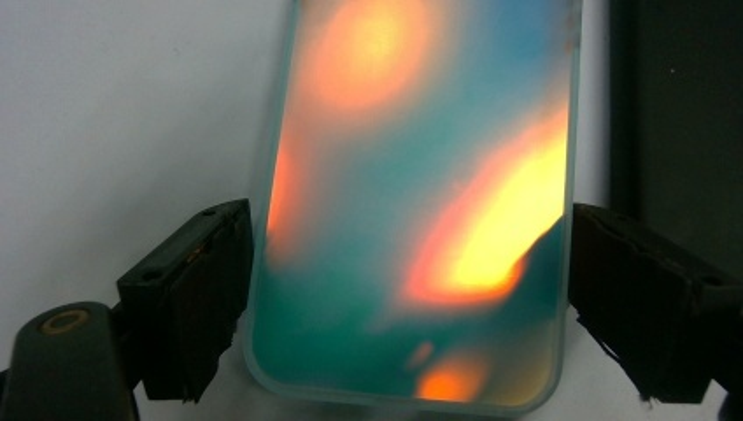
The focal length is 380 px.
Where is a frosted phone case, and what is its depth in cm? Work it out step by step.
Position in the image: (405, 309)
Opposite edges: (272, 190), (564, 210)
Span in the image = √((564 − 272)² + (210 − 190)²) = 293 px
True span ≈ 6.7 cm
Depth = focal length × true span ÷ span in the image = 380 × 6.7 ÷ 293 = 8.7 cm
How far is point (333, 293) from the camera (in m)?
0.09
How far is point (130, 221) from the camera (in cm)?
9.9
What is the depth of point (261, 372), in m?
0.08
